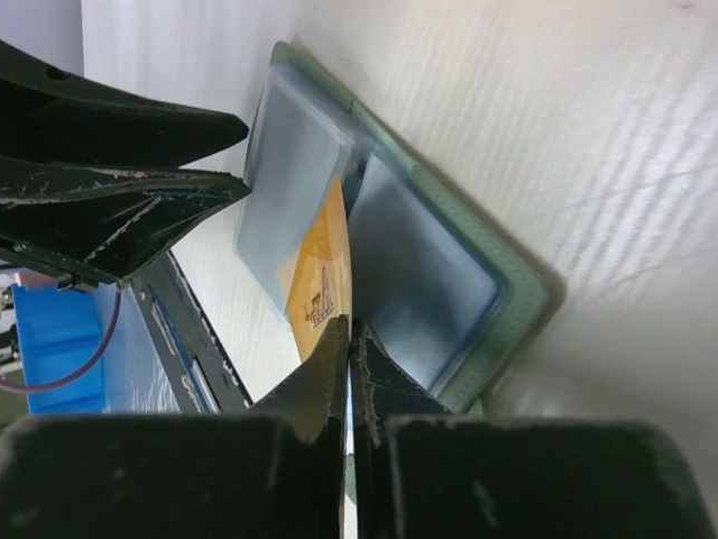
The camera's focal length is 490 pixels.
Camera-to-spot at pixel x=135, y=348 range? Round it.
56 centimeters.

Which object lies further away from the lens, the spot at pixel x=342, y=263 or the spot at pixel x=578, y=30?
The spot at pixel x=342, y=263.

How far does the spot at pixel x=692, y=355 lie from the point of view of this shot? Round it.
10 centimeters.

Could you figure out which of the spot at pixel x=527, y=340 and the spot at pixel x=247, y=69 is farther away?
The spot at pixel x=247, y=69.

